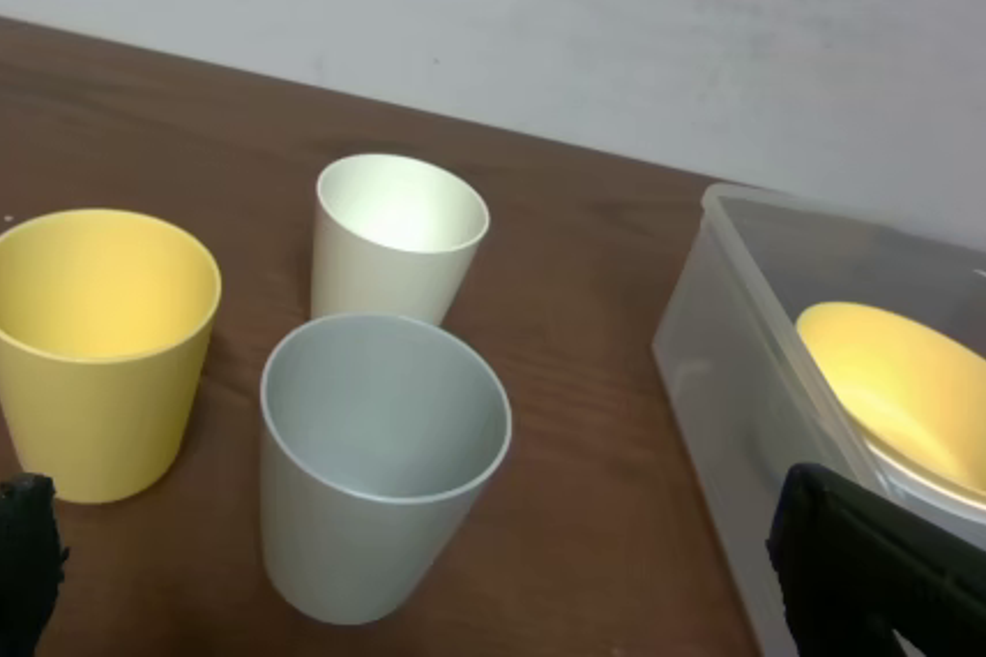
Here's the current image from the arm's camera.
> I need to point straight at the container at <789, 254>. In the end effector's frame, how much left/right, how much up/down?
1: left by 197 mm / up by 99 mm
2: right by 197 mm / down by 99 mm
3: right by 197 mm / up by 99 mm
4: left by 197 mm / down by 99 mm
2
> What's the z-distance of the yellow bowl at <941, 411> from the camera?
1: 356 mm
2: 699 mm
1
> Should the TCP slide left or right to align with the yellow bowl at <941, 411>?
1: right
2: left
1
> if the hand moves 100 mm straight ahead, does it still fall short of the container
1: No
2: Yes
2
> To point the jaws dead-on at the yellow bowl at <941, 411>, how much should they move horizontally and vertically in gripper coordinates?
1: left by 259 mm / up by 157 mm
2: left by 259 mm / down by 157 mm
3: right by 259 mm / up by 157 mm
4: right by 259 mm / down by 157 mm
4
